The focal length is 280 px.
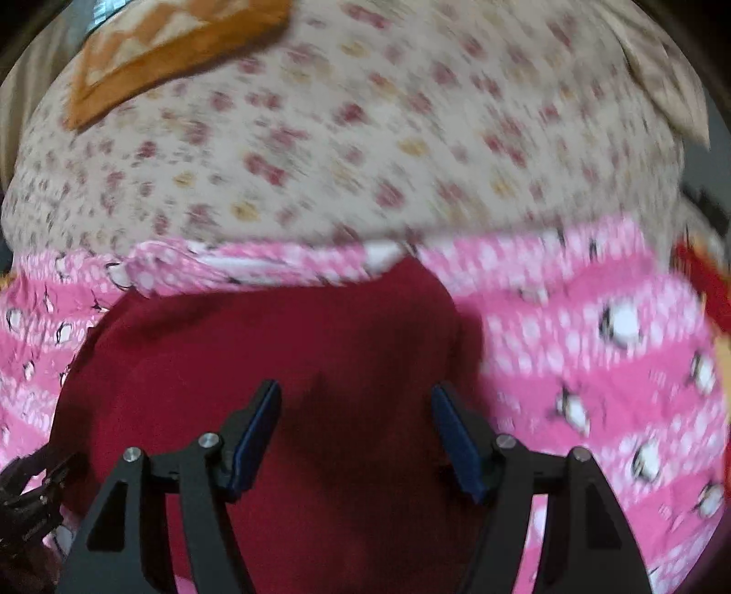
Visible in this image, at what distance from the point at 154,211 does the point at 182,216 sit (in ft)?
0.169

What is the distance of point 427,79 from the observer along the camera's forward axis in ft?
0.718

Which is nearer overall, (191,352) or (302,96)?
(191,352)

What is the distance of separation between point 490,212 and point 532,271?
7.1cm

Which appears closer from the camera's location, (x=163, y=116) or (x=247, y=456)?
(x=247, y=456)

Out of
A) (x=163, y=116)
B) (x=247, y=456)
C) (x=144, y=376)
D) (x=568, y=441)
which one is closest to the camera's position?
(x=247, y=456)

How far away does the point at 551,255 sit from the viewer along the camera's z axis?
231mm

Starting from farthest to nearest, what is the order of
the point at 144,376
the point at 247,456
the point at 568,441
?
the point at 144,376
the point at 568,441
the point at 247,456

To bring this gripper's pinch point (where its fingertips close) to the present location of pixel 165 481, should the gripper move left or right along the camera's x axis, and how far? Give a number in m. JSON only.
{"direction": "left", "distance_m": 0.059}

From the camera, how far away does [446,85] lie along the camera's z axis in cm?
22.1

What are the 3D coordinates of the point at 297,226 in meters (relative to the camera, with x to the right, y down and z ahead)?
(-0.052, -0.079, 0.248)

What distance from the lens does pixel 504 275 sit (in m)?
0.241

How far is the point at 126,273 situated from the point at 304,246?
0.218 m

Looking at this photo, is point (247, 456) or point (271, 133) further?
point (271, 133)

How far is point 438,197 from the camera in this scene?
0.242 meters

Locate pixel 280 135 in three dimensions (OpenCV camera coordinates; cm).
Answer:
(-7.6, -18.4, 24.3)

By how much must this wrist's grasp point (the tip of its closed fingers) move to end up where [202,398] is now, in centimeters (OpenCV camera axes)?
(-11.1, 2.6, 4.6)

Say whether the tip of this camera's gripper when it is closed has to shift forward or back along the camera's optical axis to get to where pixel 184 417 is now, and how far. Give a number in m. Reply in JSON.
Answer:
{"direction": "forward", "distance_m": 0.036}

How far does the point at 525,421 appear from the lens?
167mm

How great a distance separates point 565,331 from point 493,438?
19.8cm

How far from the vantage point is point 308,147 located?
0.804ft

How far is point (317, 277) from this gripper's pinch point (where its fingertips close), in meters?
0.147

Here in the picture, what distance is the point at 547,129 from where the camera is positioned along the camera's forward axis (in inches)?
8.82

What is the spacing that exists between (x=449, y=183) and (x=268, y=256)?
0.186 meters

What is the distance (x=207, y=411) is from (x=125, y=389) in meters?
0.100

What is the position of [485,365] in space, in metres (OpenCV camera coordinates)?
(0.108, 0.044, 0.209)

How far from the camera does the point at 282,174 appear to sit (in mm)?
248
